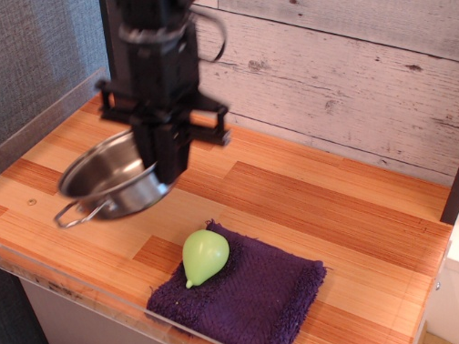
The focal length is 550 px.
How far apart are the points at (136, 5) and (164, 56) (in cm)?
3.4
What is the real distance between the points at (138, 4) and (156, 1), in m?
0.011
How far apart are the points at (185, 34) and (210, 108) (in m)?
0.052
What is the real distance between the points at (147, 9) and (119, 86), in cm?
7.1
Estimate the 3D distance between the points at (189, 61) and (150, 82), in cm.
3.4
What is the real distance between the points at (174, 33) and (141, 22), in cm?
2.1
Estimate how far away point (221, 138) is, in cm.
36.7
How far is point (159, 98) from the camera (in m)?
0.363
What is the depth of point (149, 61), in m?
0.350
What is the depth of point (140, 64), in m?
0.354
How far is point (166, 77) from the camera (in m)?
0.353
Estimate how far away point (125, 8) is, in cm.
33.4
